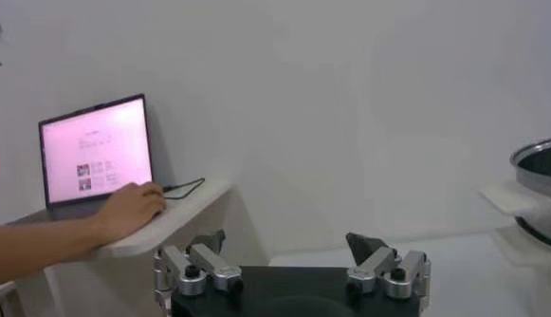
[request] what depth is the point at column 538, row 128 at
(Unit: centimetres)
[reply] 59.8
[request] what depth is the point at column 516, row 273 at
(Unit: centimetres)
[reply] 48.9
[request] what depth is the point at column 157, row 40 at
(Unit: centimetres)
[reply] 78.2
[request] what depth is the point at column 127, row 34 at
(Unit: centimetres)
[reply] 80.1
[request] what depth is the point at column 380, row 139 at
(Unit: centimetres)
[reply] 67.8
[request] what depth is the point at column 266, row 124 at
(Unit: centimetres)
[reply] 74.1
